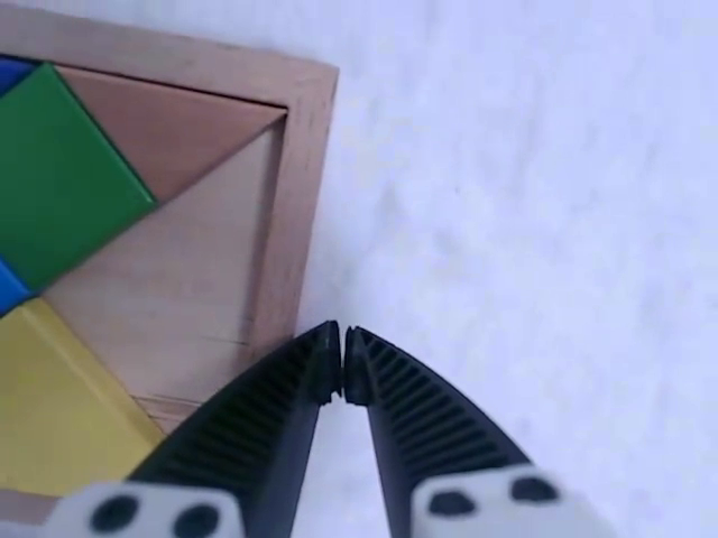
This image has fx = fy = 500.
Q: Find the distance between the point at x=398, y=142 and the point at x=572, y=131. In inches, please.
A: about 1.7 inches
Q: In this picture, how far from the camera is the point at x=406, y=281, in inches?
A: about 5.2 inches
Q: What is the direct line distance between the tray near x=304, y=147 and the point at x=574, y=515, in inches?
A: about 3.5 inches
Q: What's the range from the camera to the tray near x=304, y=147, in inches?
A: about 4.6 inches
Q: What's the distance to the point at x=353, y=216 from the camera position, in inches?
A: about 5.0 inches
